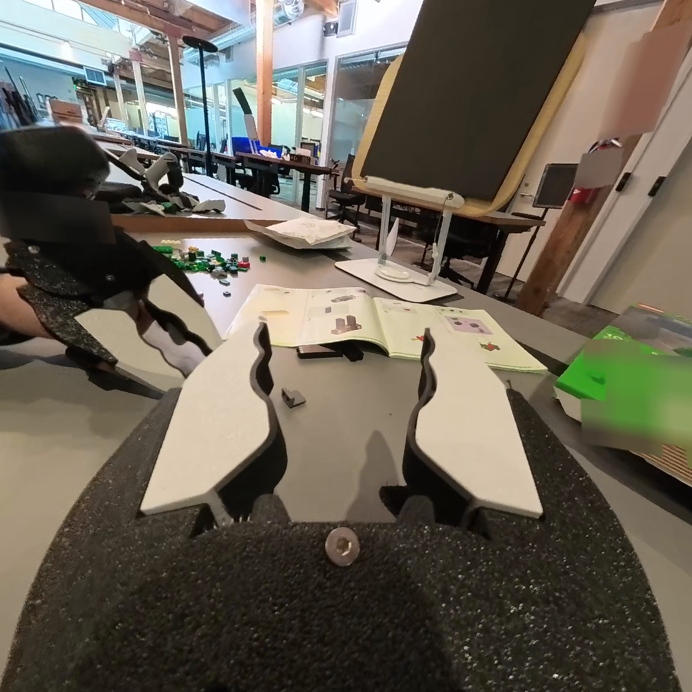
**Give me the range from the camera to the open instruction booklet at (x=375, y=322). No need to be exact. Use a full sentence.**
The estimated depth of the open instruction booklet at (x=375, y=322) from the camera is 39cm.

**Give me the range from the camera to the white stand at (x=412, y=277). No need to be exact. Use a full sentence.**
The estimated depth of the white stand at (x=412, y=277) from the camera is 61cm.

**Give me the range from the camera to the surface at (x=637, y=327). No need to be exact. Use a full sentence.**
The estimated depth of the surface at (x=637, y=327) from the camera is 33cm.

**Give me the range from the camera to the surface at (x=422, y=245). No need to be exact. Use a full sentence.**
The estimated depth of the surface at (x=422, y=245) from the camera is 445cm.

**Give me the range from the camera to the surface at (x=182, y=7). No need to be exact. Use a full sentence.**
The estimated depth of the surface at (x=182, y=7) from the camera is 477cm.

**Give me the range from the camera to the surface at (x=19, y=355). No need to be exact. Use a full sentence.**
The estimated depth of the surface at (x=19, y=355) from the camera is 25cm.

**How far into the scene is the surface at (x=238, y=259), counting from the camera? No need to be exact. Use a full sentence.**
The surface at (x=238, y=259) is at a depth of 57cm.

